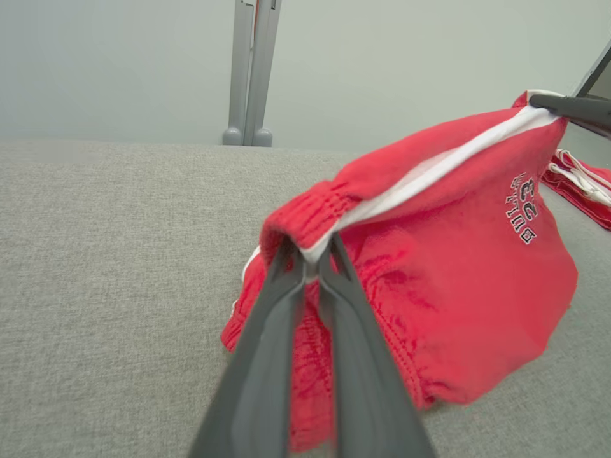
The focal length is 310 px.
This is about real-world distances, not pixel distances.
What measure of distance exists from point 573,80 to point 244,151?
1.047 meters

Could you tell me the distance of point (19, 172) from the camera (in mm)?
237

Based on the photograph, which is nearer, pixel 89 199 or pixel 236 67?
pixel 89 199

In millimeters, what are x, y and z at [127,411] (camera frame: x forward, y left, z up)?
(137, 79, -82)

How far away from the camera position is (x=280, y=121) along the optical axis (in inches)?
26.28

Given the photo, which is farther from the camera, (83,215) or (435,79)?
(435,79)

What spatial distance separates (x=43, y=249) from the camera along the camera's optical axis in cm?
18.6

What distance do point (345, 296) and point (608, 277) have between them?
14.43 inches

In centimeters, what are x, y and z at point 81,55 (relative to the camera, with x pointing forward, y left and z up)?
(46.9, 35.7, 27.7)

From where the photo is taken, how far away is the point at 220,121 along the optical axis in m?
0.624

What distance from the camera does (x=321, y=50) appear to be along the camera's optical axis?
1.931 ft

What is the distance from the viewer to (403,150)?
0.143 meters

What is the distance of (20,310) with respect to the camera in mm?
157

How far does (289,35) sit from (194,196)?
0.451 m

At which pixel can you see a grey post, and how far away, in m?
[250, 70], 0.577 m

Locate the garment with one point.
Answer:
(456,306)

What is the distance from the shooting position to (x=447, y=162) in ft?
0.534

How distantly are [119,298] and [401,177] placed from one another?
16.3 centimetres

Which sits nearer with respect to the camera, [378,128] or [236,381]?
[236,381]
